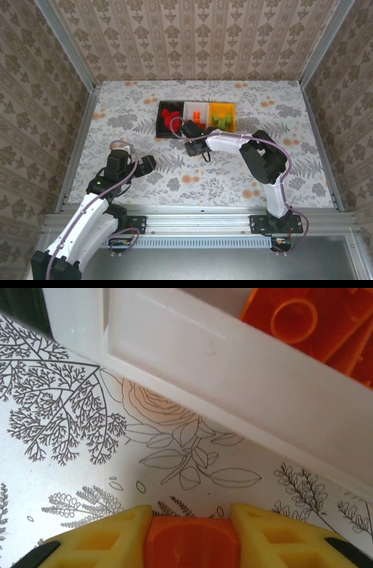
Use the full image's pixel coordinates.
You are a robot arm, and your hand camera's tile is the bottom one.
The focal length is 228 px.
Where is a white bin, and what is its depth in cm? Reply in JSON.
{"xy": [233, 369], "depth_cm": 5.1}
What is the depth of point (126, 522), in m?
0.075
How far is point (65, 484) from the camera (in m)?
0.095
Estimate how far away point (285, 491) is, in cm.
9.4
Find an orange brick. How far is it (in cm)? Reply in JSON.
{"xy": [191, 548], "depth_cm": 8.0}
